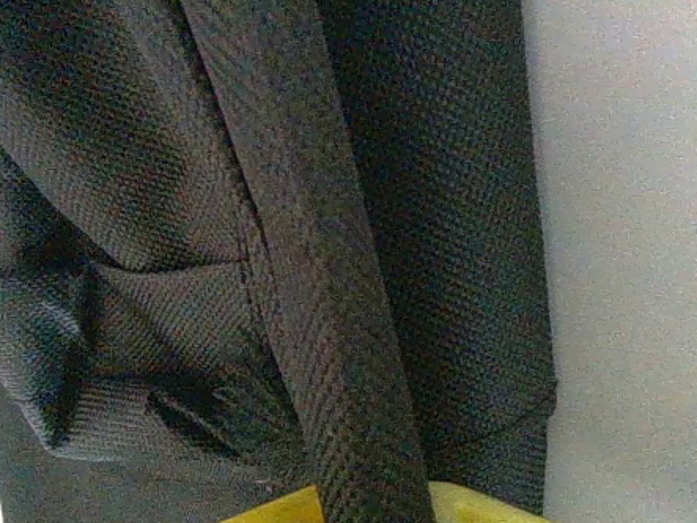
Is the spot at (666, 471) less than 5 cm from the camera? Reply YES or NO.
NO.
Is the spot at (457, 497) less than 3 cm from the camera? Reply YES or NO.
NO.
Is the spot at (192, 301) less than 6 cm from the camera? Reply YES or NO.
NO.
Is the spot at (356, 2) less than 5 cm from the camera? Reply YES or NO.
NO.
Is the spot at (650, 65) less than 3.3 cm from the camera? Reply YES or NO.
NO.
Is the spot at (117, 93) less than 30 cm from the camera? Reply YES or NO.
YES.
